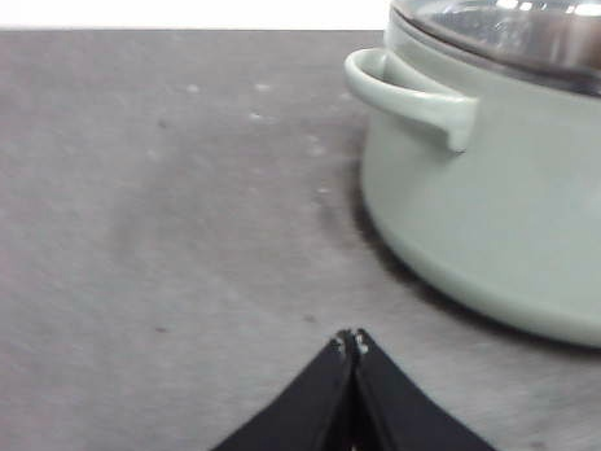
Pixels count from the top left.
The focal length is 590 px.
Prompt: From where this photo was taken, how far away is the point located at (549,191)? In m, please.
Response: 0.237 m

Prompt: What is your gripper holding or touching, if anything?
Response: My gripper doesn't appear to be holding anything.

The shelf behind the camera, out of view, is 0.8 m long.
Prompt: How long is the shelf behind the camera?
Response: 0.8 m

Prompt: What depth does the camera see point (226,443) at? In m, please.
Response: 0.086 m

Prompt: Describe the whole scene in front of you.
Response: A pale green pot with a loop handle and a clear lid sits on a mottled grey surface, partly cut off at the right edge. The dark tips of my gripper show at the bottom, and the rest of the surface in view is mostly bare.

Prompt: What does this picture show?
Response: It shows part of a light green lidded pot on a grey surface, with dark gripper tips at the bottom of the view.

